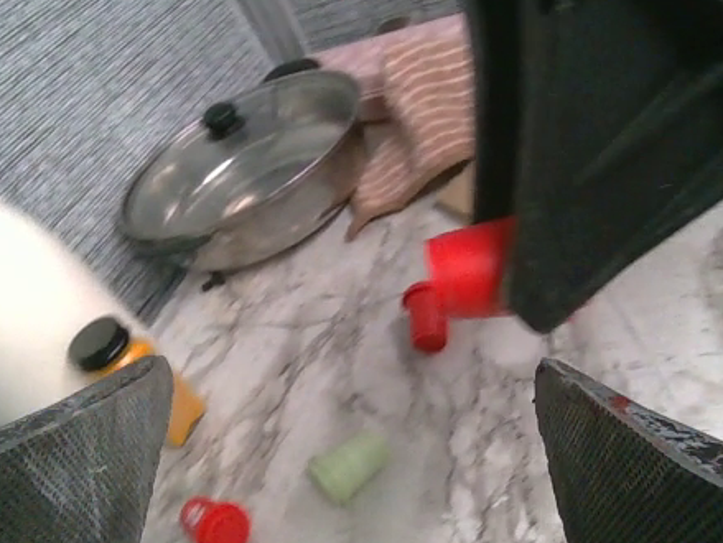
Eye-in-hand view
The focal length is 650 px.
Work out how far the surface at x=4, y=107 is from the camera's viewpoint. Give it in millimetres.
Roughly 594 mm.
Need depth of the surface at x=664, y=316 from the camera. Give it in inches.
Close to 16 in.
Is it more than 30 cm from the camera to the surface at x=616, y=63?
no
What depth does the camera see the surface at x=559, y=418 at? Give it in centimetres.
The depth is 13 cm.
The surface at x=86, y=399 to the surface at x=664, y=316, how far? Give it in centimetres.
Just about 37 cm.
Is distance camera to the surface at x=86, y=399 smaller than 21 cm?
yes
